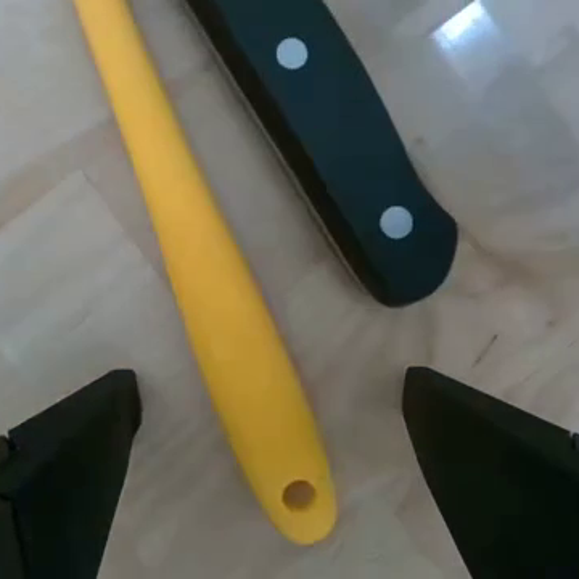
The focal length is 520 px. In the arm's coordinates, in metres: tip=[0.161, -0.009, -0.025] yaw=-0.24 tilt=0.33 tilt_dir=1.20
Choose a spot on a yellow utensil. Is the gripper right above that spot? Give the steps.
Yellow utensil: at (203, 282)
Going straight down, the gripper lands at: (262, 386)
Gap right in the picture: about -0.013 m
Gap up in the picture: about 0.023 m
Picture right, in the arm's axes = (cos(yaw), sin(yaw)) = (cos(-0.24), sin(-0.24)) = (0.971, -0.238)
Picture up, in the arm's axes = (-sin(yaw), cos(yaw)) = (0.238, 0.971)
Move = gap right * picture right + gap up * picture up = -0.013 * (0.971, -0.238) + 0.023 * (0.238, 0.971) = (-0.007, 0.025) m
Goal = tip + move = (0.161, -0.009) + (-0.007, 0.025) = (0.154, 0.016) m
Length of the move = sqrt((-0.007)^2 + 0.025^2) = 0.026 m
Lined up (within 0.02 m)? 0.026 >= 0.02, so no
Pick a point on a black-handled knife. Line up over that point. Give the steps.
Black-handled knife: at (330, 137)
Going straight down, the gripper lands at: (262, 386)
Gap right in the picture: about 0.009 m
Gap up in the picture: about 0.047 m
Picture right, in the arm's axes = (cos(yaw), sin(yaw)) = (cos(-0.24), sin(-0.24)) = (0.971, -0.238)
Picture up, in the arm's axes = (-sin(yaw), cos(yaw)) = (0.238, 0.971)
Move = gap right * picture right + gap up * picture up = 0.009 * (0.971, -0.238) + 0.047 * (0.238, 0.971) = (0.020, 0.043) m
Goal = tip + move = (0.161, -0.009) + (0.020, 0.043) = (0.181, 0.034) m
Length of the move = sqrt(0.020^2 + 0.043^2) = 0.047 m
Lined up before moving (within 0.02 m)? 0.047 >= 0.02, so no
